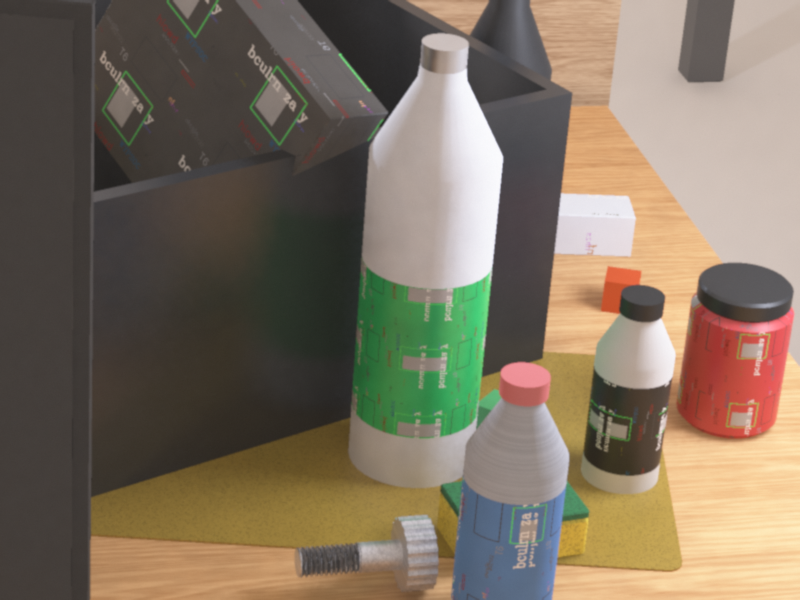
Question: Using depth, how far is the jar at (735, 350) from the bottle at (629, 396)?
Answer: Close to 12 cm.

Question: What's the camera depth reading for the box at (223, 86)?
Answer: Looks like 157 cm.

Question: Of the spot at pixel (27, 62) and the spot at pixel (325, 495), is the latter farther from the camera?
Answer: yep

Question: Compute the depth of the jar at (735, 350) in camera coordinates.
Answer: The jar at (735, 350) sits about 165 cm away.

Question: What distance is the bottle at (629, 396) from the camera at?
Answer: About 157 cm from the camera.

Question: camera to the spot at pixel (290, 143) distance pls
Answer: Roughly 154 cm from the viewpoint.

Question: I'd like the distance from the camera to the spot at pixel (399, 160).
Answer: I'd estimate 149 cm.

